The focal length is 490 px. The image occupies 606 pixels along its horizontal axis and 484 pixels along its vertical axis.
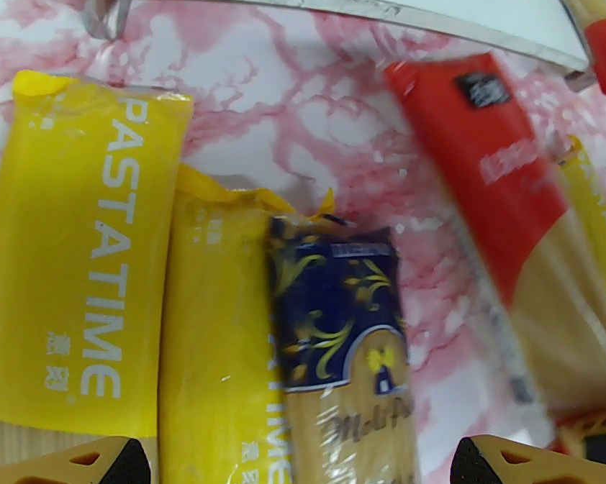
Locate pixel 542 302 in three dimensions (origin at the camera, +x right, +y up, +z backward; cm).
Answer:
(12.6, -3.3, -23.3)

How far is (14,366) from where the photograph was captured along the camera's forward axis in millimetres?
154

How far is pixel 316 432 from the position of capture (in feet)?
0.59

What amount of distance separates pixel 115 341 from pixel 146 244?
4.2 centimetres

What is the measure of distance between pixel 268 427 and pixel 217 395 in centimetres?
2.5

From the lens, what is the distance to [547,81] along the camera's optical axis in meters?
0.42

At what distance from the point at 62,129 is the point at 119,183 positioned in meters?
0.04

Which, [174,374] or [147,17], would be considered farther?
[147,17]

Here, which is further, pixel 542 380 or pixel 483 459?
pixel 542 380

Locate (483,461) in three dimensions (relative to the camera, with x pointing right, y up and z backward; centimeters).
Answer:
(3.3, -4.1, -7.8)

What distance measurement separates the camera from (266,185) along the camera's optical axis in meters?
0.25

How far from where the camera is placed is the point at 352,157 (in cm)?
28.2

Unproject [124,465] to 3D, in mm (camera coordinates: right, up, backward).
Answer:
(-34, -43, -81)

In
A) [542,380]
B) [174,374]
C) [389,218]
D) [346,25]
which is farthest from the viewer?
[346,25]

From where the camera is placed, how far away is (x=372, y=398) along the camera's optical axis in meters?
0.20

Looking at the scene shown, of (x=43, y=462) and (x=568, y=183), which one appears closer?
(x=43, y=462)

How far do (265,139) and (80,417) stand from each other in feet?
0.55

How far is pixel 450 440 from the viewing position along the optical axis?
0.27 meters

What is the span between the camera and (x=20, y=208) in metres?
0.17

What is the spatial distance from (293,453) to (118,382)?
7.7cm

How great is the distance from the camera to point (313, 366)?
0.616 feet

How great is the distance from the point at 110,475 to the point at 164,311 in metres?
0.13

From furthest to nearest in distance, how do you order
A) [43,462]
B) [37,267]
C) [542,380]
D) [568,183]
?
1. [568,183]
2. [542,380]
3. [37,267]
4. [43,462]
